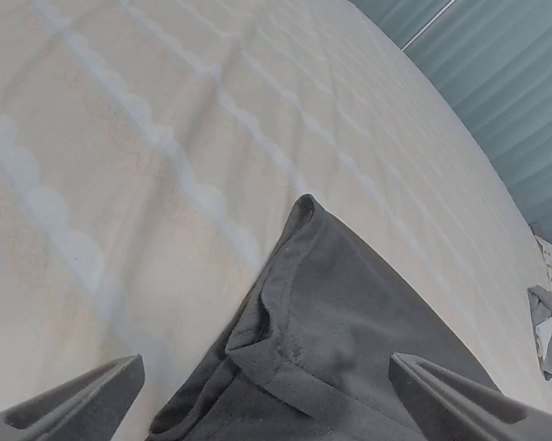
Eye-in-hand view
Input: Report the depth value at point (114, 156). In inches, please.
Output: 5.1 inches
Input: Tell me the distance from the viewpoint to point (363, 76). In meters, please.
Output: 0.433 meters
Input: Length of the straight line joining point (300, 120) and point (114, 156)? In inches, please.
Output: 6.8 inches
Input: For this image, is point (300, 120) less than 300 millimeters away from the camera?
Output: yes
